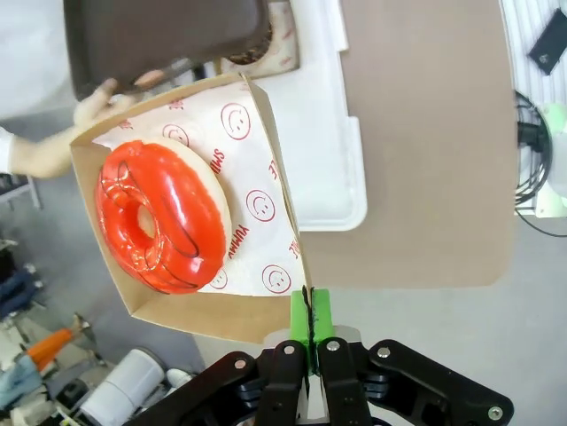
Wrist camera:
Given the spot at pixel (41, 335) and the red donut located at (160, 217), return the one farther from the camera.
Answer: spot at pixel (41, 335)
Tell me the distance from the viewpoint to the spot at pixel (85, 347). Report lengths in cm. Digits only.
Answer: 334.3
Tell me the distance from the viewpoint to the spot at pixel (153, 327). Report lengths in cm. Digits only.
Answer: 249.0
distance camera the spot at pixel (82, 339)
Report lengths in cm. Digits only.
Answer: 327.1
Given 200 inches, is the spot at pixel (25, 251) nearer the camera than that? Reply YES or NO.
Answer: YES.
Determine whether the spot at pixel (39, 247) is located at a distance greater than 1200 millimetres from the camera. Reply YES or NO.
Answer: YES.
